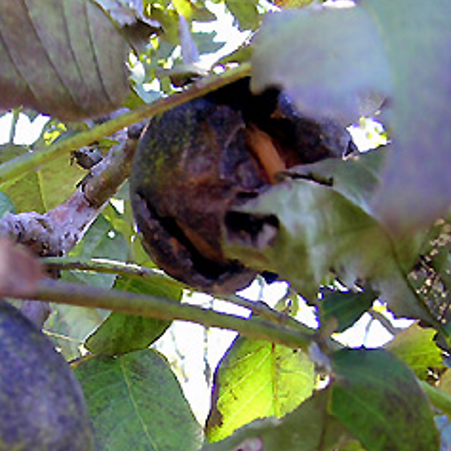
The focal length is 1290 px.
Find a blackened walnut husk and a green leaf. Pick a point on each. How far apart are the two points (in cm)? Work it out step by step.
Blackened walnut husk: pixel (219, 177), depth ≈ 26.6 cm
Green leaf: pixel (417, 69), depth ≈ 17.8 cm
Offset across the image ≈ 2.2 cm
Depth offset = 26.6 − 17.8 = 8.8 cm
Straight-line distance = √(offset across the image² + depth offset²) = √(2.2² + 8.8²) = 9.1 cm
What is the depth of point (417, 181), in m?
0.169
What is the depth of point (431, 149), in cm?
17.0
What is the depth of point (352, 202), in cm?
23.9
